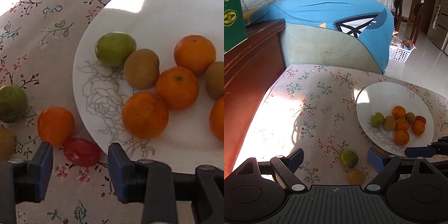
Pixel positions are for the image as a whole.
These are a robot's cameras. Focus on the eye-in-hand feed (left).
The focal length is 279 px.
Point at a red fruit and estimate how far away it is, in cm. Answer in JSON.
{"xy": [81, 151], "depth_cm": 18.9}
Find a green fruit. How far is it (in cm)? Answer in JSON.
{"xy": [10, 103], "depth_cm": 22.0}
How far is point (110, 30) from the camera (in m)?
0.244
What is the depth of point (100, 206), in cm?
17.7
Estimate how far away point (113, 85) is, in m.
0.217
